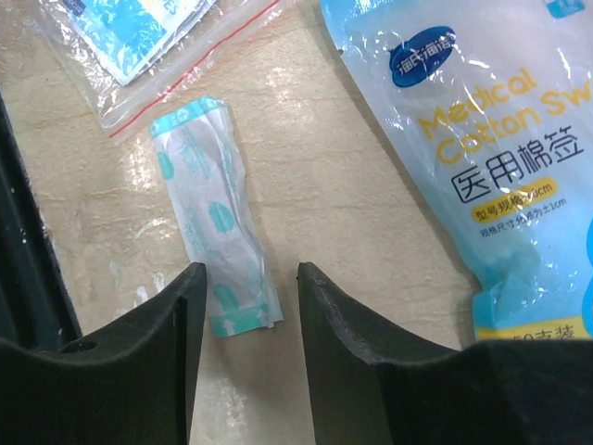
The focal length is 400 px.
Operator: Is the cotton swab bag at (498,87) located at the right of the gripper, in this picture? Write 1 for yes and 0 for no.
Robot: 1
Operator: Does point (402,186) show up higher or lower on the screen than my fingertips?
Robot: higher
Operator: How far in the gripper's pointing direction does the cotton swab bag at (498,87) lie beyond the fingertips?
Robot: 1.4 in
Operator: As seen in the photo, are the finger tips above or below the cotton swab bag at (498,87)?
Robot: below
